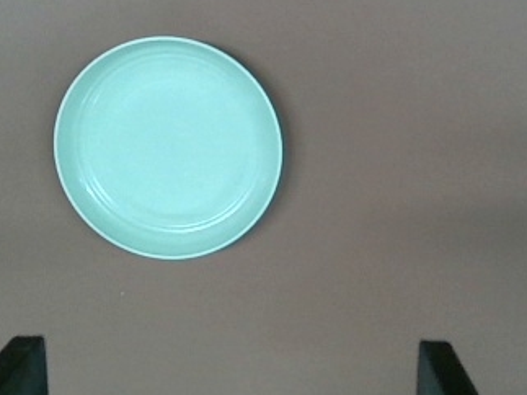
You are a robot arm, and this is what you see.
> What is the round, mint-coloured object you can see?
It's a plate with a raised rim.
> Looking at the image, is the green plate located at (168, 147) situated on the gripper's left or right?
left
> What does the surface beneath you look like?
It's a plain, flat, brownish-grey surface.
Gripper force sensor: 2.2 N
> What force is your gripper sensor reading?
It reads 2.2 N.
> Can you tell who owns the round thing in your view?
No, I can't tell who owns it.
